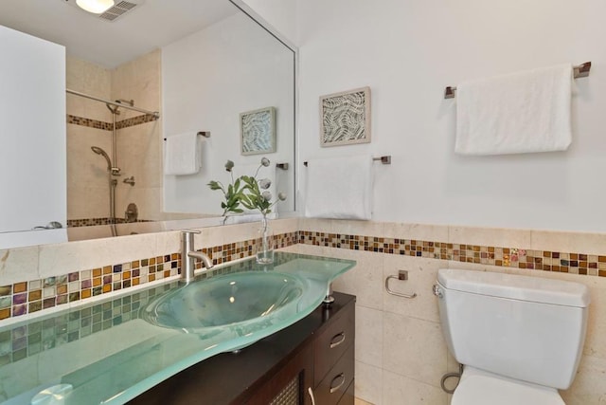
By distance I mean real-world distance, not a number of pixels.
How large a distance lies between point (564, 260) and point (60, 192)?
1856 millimetres

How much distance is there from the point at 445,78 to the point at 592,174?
689 mm

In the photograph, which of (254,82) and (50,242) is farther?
(254,82)

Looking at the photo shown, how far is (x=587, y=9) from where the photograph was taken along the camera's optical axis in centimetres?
109

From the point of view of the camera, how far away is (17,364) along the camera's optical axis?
547mm

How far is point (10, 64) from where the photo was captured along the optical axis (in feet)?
2.83

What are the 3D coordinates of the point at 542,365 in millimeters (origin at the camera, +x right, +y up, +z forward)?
(857, -584, 1026)

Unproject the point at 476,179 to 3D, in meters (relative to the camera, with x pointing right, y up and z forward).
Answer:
(0.78, 0.10, 1.28)

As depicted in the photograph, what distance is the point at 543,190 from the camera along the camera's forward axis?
116 centimetres

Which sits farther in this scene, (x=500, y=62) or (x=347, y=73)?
(x=347, y=73)

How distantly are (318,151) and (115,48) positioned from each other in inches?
41.7

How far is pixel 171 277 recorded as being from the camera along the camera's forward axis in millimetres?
1071

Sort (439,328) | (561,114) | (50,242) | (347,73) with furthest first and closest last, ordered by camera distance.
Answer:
(347,73), (439,328), (561,114), (50,242)

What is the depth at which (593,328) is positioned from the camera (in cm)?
108

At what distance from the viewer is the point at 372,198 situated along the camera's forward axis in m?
1.52

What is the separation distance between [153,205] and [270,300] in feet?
2.08

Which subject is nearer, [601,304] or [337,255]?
[601,304]

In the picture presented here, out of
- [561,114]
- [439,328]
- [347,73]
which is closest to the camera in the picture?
[561,114]

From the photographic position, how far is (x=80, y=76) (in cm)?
102

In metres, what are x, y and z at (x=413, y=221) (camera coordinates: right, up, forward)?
(0.55, -0.09, 1.42)

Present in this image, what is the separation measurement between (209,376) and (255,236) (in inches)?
29.9

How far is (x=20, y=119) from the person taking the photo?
883 mm

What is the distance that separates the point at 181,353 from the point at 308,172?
4.02 ft
